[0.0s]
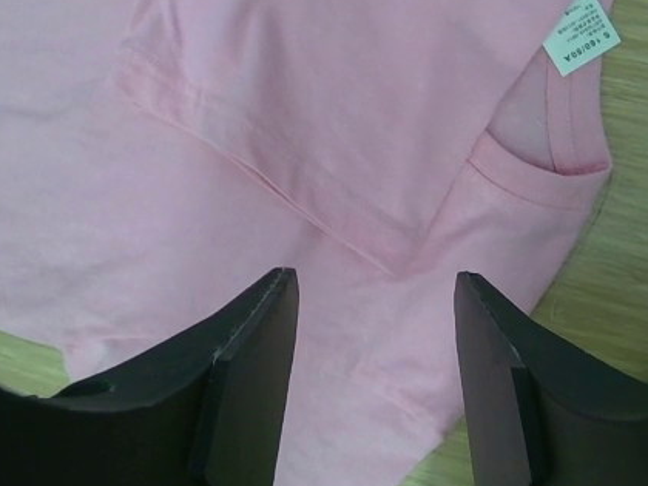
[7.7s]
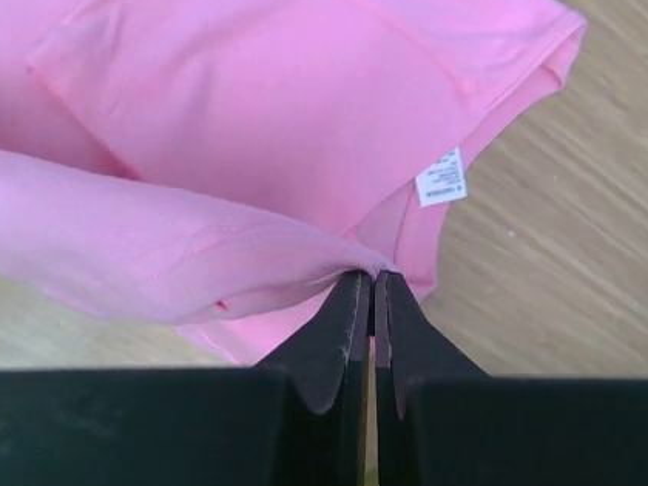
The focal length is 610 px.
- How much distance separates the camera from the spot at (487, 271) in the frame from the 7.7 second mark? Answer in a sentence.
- Relative to the camera, the spot at (487, 271) in the frame from the 7.7 second mark sits at a depth of 0.366 metres.
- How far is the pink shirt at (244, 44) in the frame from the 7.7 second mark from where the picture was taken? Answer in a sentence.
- The photo places the pink shirt at (244, 44) in the frame from the 7.7 second mark at a depth of 0.330 metres.
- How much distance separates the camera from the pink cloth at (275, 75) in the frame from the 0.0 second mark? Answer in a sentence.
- From the look of it, the pink cloth at (275, 75) in the frame from the 0.0 second mark is 0.295 metres from the camera.
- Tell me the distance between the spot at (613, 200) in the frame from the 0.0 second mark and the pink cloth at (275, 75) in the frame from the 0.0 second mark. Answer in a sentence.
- distance from the spot at (613, 200) in the frame from the 0.0 second mark to the pink cloth at (275, 75) in the frame from the 0.0 second mark is roughly 0.173 metres
